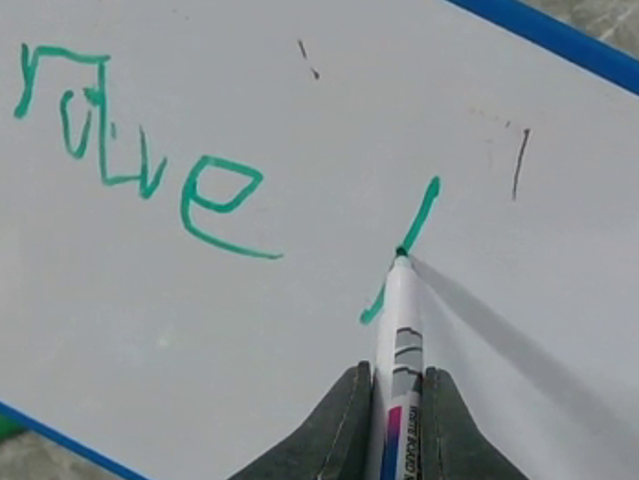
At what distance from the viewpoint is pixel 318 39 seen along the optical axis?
17.8 cm

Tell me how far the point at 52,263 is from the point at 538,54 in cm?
16.4

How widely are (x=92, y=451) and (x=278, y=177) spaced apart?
0.141 meters

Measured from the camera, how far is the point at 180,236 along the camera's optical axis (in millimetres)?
218

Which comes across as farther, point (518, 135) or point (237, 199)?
point (237, 199)

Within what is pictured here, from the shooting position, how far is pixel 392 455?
11.2cm

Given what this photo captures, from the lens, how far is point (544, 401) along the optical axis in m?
0.191

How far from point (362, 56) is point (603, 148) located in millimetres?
61

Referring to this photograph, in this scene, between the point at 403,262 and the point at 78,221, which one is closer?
the point at 403,262

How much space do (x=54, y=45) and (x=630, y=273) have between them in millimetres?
162

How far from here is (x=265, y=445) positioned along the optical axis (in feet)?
0.785

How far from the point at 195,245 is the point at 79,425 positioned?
0.323ft

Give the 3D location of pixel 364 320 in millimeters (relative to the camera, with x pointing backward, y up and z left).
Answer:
(-204, -23, -13)

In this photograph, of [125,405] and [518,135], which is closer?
[518,135]

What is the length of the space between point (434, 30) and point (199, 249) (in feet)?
0.308

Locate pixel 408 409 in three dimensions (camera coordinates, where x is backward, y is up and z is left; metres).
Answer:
(-0.126, -0.030, -0.016)

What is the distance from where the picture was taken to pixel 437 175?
179 mm

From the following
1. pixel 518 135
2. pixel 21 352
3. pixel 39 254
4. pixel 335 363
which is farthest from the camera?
pixel 21 352

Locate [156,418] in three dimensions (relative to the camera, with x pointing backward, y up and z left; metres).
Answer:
(-0.253, -0.061, 0.055)

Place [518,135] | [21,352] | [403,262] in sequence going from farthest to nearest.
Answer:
[21,352] → [403,262] → [518,135]

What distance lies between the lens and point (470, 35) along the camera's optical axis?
16.3cm

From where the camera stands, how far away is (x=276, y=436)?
9.26 inches

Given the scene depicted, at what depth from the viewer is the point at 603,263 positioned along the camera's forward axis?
0.170 meters
